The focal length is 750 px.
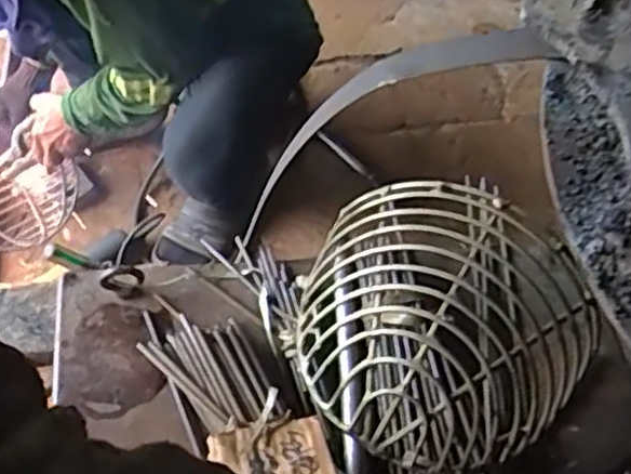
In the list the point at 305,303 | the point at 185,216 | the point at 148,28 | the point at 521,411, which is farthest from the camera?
the point at 185,216

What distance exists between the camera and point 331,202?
1.30 meters

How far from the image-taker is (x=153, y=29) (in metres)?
0.91

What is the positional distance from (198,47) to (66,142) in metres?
0.31

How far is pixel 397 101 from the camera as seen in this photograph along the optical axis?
4.839 feet

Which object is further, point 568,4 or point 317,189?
point 317,189

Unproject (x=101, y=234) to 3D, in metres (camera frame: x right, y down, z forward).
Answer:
(-0.372, -0.005, 1.267)

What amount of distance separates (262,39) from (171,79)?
0.445ft

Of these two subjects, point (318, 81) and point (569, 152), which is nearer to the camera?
point (569, 152)

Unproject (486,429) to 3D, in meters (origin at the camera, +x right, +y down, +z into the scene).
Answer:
(0.131, 0.148, 0.585)

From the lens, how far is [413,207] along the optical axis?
0.63 m

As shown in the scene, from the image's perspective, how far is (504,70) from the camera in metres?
1.55

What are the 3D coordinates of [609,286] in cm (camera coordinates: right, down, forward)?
(13.9, 2.4, 36.6)

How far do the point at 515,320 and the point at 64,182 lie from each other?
0.93 m

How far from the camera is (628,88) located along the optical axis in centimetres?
39.4

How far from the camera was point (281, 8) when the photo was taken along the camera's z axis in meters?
1.04

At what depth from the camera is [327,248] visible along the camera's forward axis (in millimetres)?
668

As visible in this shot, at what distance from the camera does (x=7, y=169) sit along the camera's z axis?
1239mm

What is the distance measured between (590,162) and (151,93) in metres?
0.71

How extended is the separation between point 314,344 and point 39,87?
2.690 feet

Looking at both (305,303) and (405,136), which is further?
(405,136)

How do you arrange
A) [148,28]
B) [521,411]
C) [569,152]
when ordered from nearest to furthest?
[569,152] < [521,411] < [148,28]

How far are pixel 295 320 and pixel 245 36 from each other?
0.51 metres
